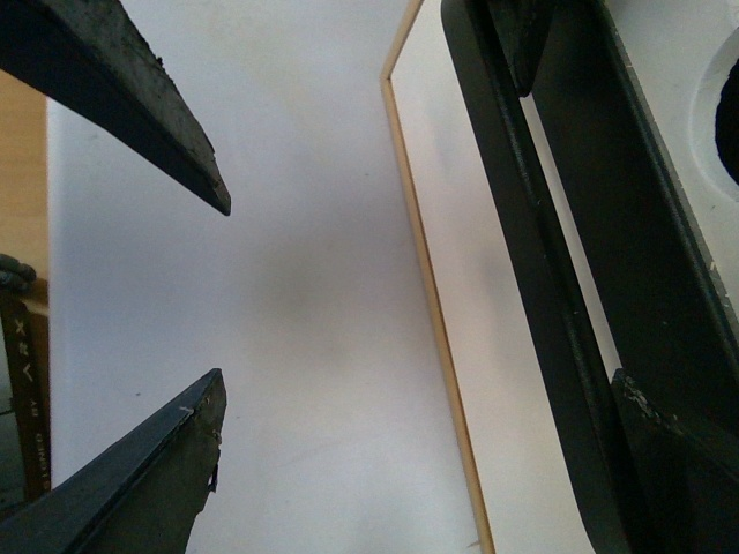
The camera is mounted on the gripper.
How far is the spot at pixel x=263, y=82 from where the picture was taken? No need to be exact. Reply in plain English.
Approximately 29 centimetres.

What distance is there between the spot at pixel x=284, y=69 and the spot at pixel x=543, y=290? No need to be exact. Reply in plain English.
Just about 25 centimetres.

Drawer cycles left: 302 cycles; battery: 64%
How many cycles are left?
302 cycles

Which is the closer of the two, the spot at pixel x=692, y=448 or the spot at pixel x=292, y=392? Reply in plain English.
The spot at pixel x=692, y=448 is in front.

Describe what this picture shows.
A close-up of pale, smooth surfaces with a thin tan strip, a long dark bar on the right, and dark, worn-looking tips reaching in from the left.

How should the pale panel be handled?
Move near it slowly and gently so that hard edges don't scratch its smooth surface.

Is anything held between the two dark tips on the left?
No, nothing visible

